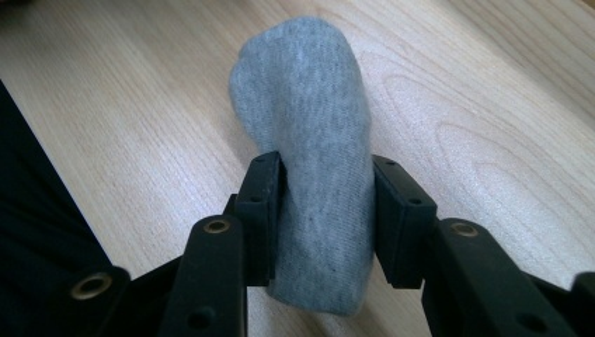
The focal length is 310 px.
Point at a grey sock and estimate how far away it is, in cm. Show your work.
Position in the image: (296, 87)
Edge pixels: (284, 22), (340, 313)
Apparent span = √((340 − 284)² + (313 − 22)²) = 296 px
True span ≈ 7.7 cm
Distance from the camera = focal length × true span ÷ apparent span = 310 × 7.7 ÷ 296 = 8.1 cm
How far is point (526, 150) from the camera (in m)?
0.118
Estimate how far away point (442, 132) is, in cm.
12.3
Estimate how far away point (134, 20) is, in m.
0.150
